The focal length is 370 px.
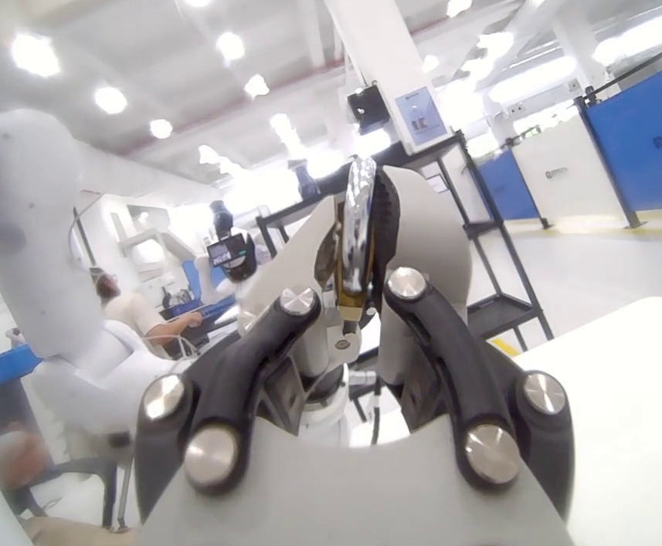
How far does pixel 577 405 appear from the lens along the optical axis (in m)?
0.47

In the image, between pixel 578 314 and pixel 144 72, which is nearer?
pixel 578 314

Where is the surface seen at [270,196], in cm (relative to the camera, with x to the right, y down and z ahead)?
(-104.6, -133.4, 643.6)

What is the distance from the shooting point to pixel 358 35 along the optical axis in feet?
10.64

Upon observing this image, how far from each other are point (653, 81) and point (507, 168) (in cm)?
249.0

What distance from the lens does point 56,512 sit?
2637 millimetres

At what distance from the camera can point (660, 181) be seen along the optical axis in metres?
2.37

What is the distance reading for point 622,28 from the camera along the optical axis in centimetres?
455.0

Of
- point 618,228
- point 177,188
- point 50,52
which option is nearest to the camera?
point 618,228

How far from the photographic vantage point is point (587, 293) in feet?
7.50

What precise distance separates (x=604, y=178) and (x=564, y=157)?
495 millimetres

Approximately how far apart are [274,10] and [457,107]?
10.575 ft

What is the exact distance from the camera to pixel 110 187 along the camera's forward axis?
5.94 meters

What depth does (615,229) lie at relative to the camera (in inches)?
114.88

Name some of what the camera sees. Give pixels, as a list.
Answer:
- brass lock (352,233)

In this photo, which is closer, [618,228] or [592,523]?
[592,523]

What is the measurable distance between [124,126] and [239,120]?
172.8 cm

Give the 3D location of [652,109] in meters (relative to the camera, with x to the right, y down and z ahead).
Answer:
(2.182, -1.074, 2.111)
